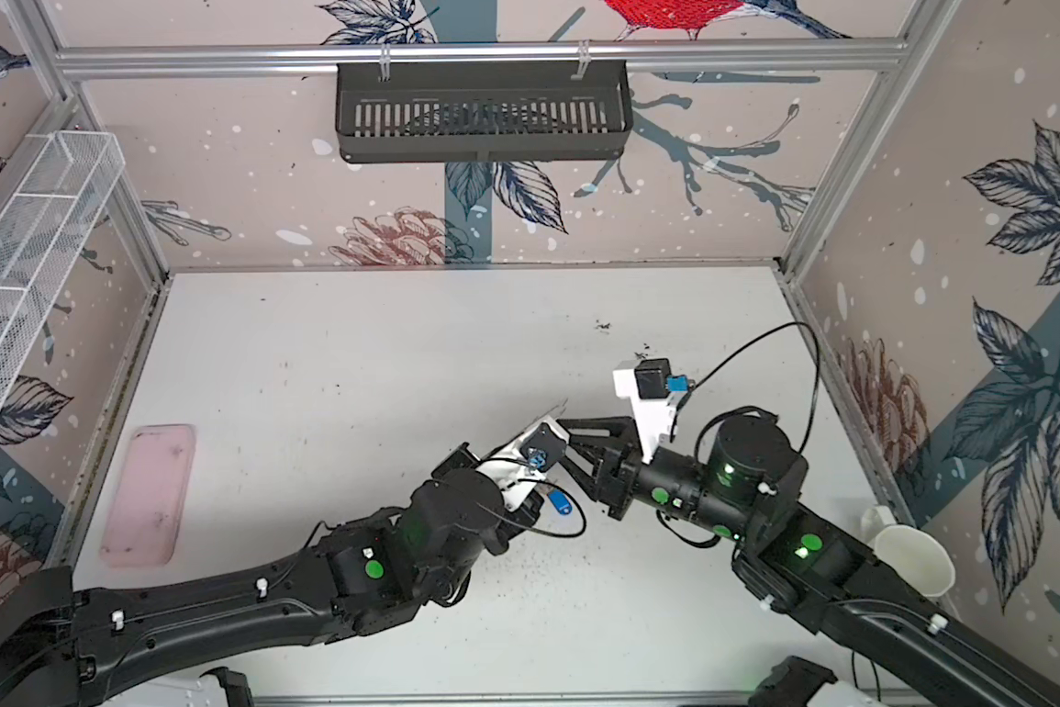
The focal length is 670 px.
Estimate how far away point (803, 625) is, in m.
0.554
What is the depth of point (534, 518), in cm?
63.5
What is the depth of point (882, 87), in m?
0.988
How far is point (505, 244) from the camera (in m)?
1.268
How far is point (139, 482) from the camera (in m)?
0.956
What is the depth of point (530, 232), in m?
1.250
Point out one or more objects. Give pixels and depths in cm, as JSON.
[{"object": "dark grey hanging shelf basket", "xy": [386, 113], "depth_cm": 97.3}]
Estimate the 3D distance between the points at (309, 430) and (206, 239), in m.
0.461
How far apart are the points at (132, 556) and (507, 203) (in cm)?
81.2
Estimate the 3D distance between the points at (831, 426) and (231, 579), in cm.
92.8
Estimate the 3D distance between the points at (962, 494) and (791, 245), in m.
0.524
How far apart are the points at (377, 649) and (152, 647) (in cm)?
44.0
